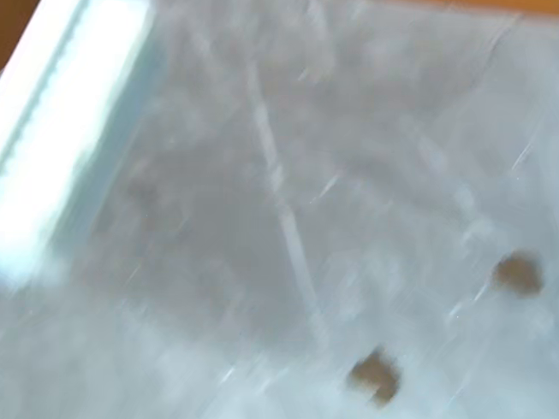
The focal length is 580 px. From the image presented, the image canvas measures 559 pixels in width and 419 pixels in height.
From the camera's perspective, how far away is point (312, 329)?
38.8 cm

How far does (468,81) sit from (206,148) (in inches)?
8.97

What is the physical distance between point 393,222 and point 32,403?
0.928 feet

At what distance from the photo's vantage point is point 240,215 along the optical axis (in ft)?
1.53

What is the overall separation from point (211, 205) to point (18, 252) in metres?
0.31

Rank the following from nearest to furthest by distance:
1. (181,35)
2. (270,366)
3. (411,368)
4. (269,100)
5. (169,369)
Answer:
1. (411,368)
2. (270,366)
3. (169,369)
4. (269,100)
5. (181,35)

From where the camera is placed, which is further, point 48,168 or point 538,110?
point 538,110

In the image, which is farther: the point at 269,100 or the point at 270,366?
the point at 269,100

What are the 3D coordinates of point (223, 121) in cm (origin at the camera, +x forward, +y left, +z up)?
(53.6, 4.4, 7.0)

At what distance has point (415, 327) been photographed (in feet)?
1.18

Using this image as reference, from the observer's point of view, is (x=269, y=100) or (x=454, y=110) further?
(x=269, y=100)

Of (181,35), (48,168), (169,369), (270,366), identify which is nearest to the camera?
(48,168)

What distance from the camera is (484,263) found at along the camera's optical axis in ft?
1.20

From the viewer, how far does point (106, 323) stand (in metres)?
0.46

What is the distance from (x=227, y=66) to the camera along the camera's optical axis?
577 millimetres

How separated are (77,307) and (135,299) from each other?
0.05 m

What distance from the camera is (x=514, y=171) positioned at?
1.300 ft

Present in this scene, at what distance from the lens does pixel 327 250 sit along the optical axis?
419mm

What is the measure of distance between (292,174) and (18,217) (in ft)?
1.03

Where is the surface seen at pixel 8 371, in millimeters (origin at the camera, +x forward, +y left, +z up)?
(467, 194, -115)

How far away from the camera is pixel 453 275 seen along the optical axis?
1.215 feet

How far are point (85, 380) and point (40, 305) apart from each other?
8.4cm

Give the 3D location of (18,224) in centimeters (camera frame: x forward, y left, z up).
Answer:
(17.0, 6.6, -0.5)
